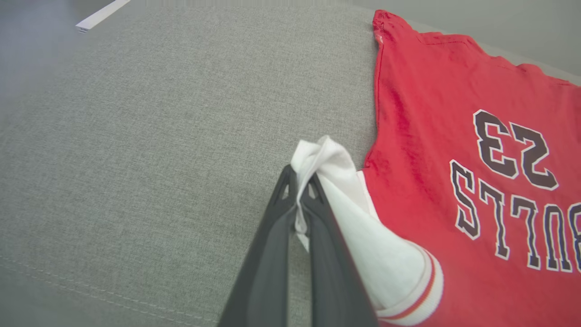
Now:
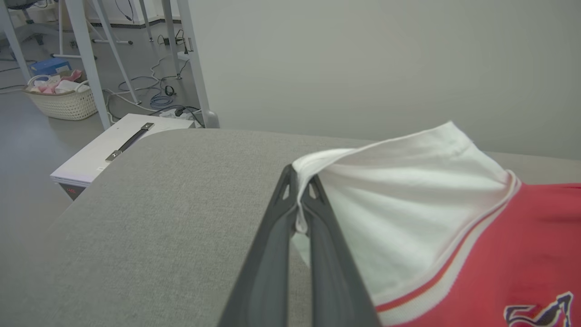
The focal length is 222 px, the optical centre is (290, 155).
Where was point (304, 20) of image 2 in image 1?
out of view
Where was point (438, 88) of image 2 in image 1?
out of view
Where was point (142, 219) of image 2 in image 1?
[175, 24]
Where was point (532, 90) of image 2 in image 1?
out of view
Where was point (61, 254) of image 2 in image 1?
[102, 39]
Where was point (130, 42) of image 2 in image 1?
out of view
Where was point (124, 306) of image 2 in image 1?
[161, 74]
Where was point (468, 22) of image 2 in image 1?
out of view
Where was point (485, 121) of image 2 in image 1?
[529, 32]
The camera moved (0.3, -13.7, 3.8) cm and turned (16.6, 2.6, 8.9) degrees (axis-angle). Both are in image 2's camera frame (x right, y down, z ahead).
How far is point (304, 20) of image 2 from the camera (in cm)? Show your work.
Same point in image 1: out of view, so can't triangulate
Depth ~ 48.6 cm
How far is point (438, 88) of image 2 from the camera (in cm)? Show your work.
Same point in image 1: out of view, so can't triangulate
Depth ~ 53.3 cm
